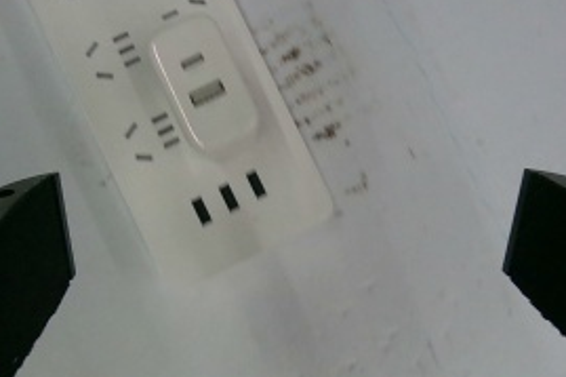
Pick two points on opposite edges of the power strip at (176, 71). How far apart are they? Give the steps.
Physical size ~ 8.4 cm
Endpoints: (88, 114), (251, 36)
Size in pixels = sqrt((251 - 88)**2 + (114 - 36)**2) = 181 px
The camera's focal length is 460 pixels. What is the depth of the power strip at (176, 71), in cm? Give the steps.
Distance from the camera = focal length * physical size / size in pixels = 460 * 8.4 / 181 = 21.3 cm
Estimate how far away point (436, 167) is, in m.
0.246
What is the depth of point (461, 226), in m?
0.246
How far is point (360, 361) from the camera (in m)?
0.239
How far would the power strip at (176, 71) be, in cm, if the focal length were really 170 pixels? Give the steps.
Distance from the camera = focal length * physical size / size in pixels = 170 * 8.4 / 181 = 7.9 cm
